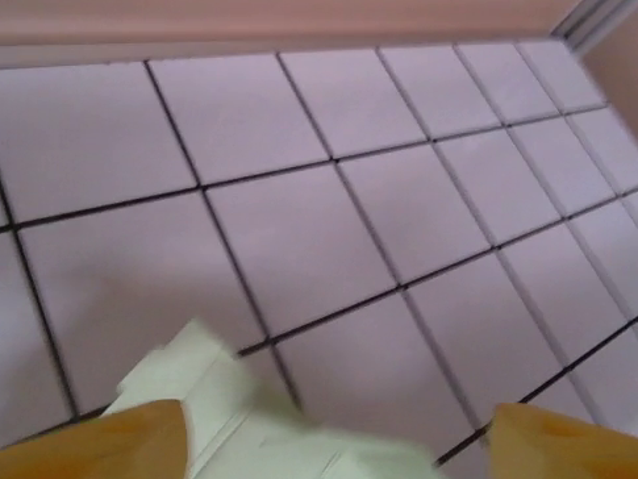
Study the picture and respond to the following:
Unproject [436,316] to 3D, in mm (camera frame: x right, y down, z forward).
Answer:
(77, 51, 341)

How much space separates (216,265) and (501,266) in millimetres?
216

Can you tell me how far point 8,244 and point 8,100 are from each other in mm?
87

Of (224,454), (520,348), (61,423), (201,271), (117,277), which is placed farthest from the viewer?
(520,348)

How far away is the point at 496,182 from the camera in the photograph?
0.431 meters

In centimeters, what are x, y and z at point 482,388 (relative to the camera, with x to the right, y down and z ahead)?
(10.4, 9.5, 33.0)

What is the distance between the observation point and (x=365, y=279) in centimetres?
33.1

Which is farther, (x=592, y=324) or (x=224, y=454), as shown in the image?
(x=592, y=324)

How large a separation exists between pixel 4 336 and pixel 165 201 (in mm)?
105

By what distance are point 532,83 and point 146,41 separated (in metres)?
0.382

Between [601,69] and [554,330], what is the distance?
41.2 centimetres

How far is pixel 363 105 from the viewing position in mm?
404

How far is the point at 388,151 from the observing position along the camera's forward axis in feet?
1.290

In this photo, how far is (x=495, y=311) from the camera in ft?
1.197

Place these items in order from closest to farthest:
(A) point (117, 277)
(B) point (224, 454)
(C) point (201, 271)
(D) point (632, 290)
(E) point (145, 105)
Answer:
1. (B) point (224, 454)
2. (A) point (117, 277)
3. (C) point (201, 271)
4. (E) point (145, 105)
5. (D) point (632, 290)

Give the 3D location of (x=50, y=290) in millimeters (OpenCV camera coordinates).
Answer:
(-129, 24, 252)

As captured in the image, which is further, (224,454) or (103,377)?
(103,377)

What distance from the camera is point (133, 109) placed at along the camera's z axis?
1.036ft

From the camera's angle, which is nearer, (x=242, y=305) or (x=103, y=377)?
(x=103, y=377)

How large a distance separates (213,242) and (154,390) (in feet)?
0.425

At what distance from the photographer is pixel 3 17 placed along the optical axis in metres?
0.299

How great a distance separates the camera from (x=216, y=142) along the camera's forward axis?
1.084ft

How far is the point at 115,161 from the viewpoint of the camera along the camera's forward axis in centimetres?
29.6
